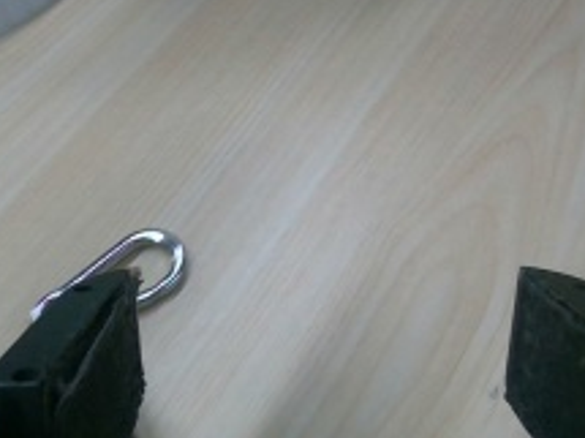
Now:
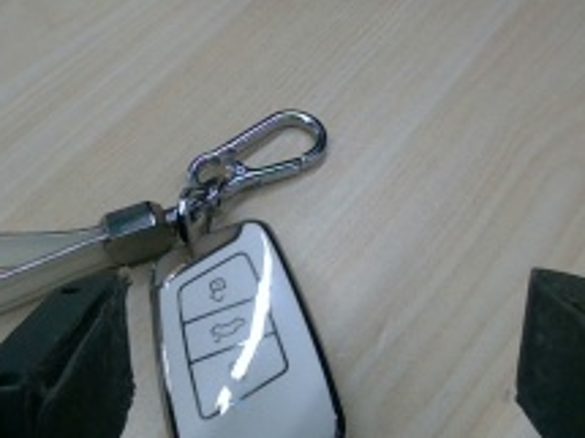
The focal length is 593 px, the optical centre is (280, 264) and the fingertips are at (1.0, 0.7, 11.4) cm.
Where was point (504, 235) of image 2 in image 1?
[374, 358]
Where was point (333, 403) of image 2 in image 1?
out of view
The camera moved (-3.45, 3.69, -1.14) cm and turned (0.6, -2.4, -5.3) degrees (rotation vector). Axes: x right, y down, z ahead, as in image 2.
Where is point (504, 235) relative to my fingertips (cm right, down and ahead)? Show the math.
Match in image 1: (374, 358)
Lens distortion: small
Corrected for the turn = (374, 358) rotated by (-0.6, 2.4, 5.3) degrees = (390, 375)
Shift in y = 375 - 235 = 140 px
Pixels from centre = 375 - 264 = 111 px
Depth = (focal length * move down - pixels from centre * move ahead) / shift = (593 * 3.69 - 111 * (-1.14)) / 140 = (2188.17 - (-126.54)) / 140 = 2314.71 / 140 = 16.5 cm
Right of the camera = (x - centre x) * depth / focal length = (504 - 280) * 16.5 / 593 = 6.2 cm
Down from the camera = (y - centre y) * depth / focal length = (235 - 264) * 16.5 / 593 = -0.8 cm
Offset = (right, down, depth) - fingertips = (6.2, -0.8, 16.5) - (1.0, 0.7, 11.4) = (5.2, -1.5, 5.1) cm
Between the fingers? no
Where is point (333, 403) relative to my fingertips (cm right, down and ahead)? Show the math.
Match in image 1: out of view, so can't triangulate
Depth by eye ≈ 13.3 cm
Right of the camera = (x - centre x) * depth / focal length = (333 - 280) * 13.3 / 593 = 1.2 cm
Down from the camera = (y - centre y) * depth / focal length = (403 - 264) * 13.3 / 593 = 3.1 cm
Offset = (right, down, depth) - fingertips = (1.2, 3.1, 13.3) - (1.0, 0.7, 11.4) = (0.2, 2.4, 1.9) cm
Between the fingers? no
